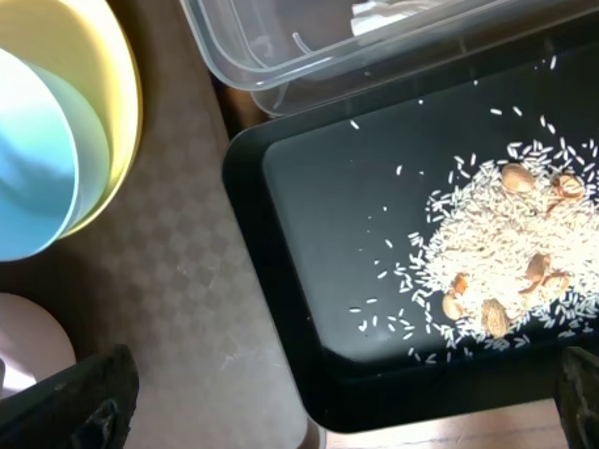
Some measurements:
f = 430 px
fingertip advance needed to reach the yellow plate at <58, 28> (centimeters):
21
the yellow plate at <58, 28> above/below tool axis (wrist cam) (centimeters):
up by 8
remaining gripper advance to the light-blue bowl at <17, 146> (centimeters):
20
lateral correction for the yellow plate at <58, 28>:
left
gripper-frame in-plane TCP move to the light-blue bowl at <17, 146> (centimeters):
left by 21, up by 1
